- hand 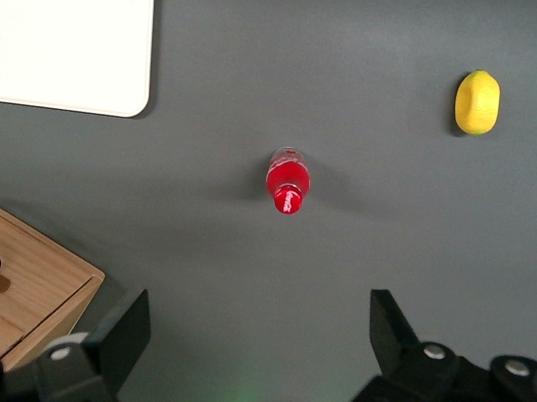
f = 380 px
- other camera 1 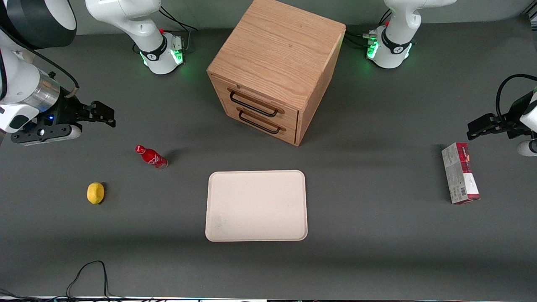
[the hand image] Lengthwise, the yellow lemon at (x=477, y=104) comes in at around 8 cm.
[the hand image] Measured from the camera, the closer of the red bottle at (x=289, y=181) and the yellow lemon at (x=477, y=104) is the red bottle.
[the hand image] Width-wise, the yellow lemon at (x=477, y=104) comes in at 6 cm.
